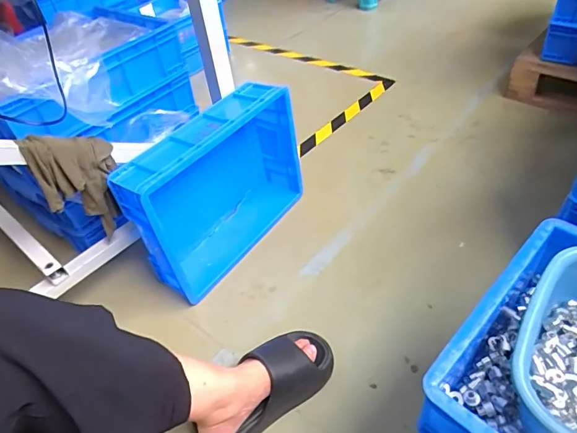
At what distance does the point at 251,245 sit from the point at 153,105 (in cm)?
38.6

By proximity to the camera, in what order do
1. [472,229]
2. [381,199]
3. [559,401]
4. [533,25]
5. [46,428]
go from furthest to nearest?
[533,25]
[381,199]
[472,229]
[46,428]
[559,401]

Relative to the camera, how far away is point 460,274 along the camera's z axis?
34.53 inches

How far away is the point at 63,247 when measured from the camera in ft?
3.48

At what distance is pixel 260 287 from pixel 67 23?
2.539 feet

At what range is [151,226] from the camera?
0.73 metres

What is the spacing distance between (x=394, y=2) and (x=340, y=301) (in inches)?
64.82

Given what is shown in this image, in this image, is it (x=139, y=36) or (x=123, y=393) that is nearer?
(x=123, y=393)

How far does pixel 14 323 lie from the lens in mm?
412

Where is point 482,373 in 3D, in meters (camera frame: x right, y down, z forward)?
(0.224, 0.182, 0.490)

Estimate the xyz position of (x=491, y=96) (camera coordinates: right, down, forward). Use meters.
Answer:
(0.656, -0.386, 1.371)

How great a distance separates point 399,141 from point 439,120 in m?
0.17

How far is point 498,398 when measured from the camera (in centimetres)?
45.6

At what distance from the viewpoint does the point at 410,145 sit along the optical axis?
3.958 ft

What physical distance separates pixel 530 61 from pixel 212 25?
91.4 cm

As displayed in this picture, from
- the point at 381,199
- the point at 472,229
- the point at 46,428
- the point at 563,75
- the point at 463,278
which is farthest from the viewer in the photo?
the point at 563,75

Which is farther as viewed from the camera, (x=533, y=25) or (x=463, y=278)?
(x=533, y=25)

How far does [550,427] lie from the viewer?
0.35m

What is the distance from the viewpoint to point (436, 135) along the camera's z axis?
125.2 centimetres

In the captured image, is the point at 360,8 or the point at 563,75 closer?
the point at 563,75

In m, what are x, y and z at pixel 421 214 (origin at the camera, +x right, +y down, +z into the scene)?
(0.313, -0.004, 1.001)

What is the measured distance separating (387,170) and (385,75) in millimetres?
486

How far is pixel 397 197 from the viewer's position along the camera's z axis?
1057 mm
